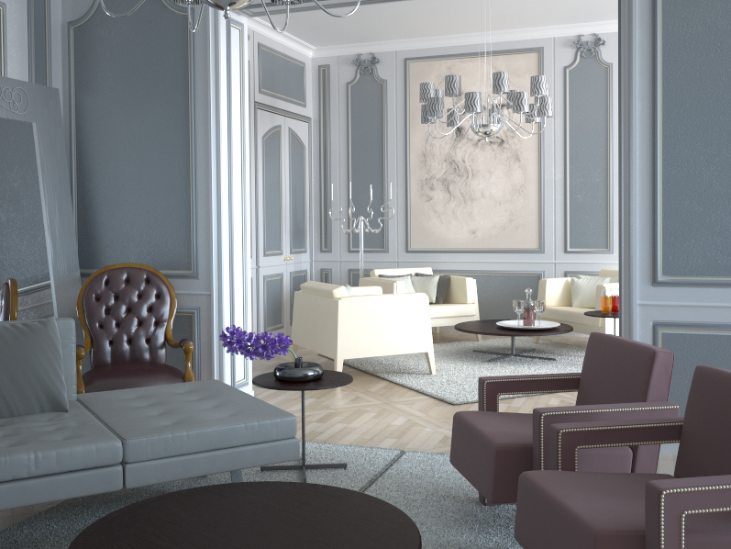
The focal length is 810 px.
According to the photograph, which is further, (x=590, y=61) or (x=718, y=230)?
(x=590, y=61)

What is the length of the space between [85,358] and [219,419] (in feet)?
6.47

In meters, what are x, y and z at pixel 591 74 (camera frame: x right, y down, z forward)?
(1.98, -1.75, 7.09)

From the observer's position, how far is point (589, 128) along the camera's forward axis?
7132 millimetres

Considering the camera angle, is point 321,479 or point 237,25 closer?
point 321,479

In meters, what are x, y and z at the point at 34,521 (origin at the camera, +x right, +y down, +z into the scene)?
(-1.14, 0.85, 2.82)

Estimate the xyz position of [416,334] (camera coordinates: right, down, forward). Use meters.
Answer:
(0.34, 0.40, 5.42)

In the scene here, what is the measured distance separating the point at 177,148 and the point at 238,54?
2.03 feet

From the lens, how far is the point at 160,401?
307 cm

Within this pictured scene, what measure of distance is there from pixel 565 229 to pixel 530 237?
313 mm

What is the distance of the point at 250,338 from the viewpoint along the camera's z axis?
332 centimetres

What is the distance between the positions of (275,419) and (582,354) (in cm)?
396

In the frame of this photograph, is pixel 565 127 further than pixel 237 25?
Yes

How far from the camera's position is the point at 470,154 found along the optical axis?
24.6 feet

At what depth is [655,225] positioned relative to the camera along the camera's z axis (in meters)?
3.57

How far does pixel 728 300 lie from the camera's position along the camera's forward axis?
350 cm

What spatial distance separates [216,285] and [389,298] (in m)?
1.38

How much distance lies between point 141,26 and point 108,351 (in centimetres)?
176

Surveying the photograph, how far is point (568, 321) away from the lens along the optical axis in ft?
21.0

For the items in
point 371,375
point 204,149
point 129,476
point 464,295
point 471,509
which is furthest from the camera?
point 464,295

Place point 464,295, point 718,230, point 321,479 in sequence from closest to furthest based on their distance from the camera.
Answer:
point 321,479 → point 718,230 → point 464,295

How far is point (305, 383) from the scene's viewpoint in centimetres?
325

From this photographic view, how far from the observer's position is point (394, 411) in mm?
4466
